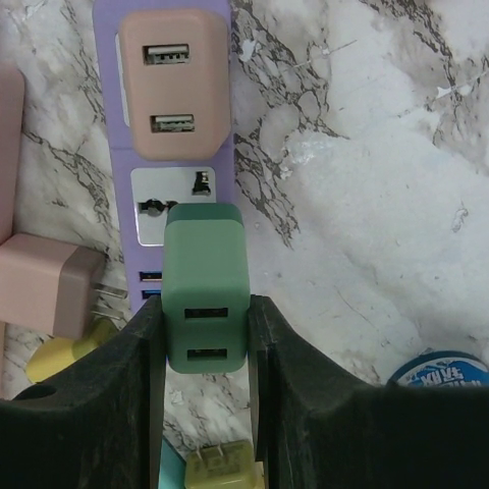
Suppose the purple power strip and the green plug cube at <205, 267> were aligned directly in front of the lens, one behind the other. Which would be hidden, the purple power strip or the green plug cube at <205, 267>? The purple power strip
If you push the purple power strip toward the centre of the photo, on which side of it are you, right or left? Left
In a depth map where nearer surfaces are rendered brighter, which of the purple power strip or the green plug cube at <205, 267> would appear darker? The purple power strip
